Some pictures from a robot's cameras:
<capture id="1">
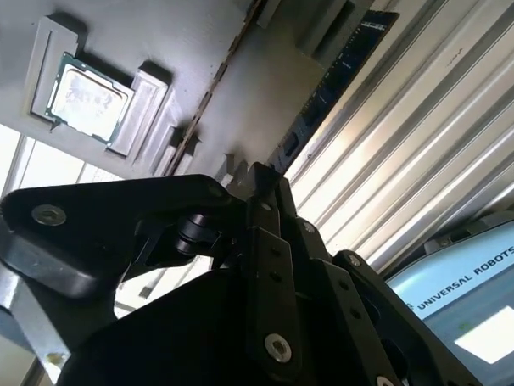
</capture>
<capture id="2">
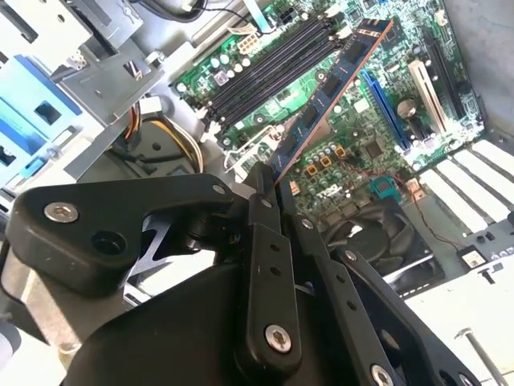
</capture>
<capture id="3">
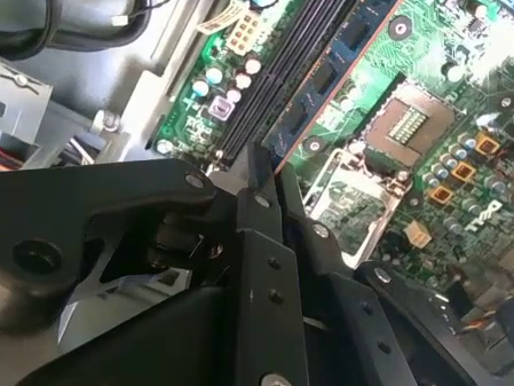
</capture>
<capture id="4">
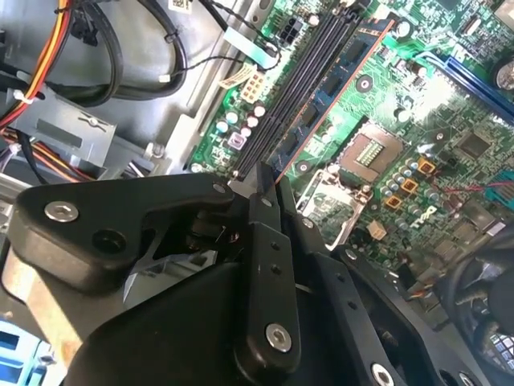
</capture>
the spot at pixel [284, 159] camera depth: 16 centimetres
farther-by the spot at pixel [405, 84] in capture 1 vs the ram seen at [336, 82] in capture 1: 6 centimetres
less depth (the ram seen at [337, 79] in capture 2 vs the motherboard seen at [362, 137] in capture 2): the ram
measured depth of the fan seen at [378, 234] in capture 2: 30 centimetres
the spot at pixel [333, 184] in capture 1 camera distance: 24 centimetres
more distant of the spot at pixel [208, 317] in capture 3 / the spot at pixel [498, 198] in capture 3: the spot at pixel [498, 198] in capture 3
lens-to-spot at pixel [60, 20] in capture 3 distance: 21 centimetres
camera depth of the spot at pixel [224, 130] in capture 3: 25 centimetres
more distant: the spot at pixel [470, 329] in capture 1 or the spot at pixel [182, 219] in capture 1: the spot at pixel [470, 329] in capture 1
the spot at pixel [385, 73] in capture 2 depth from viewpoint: 31 centimetres
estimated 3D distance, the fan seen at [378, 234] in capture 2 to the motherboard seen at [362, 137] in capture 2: 11 centimetres
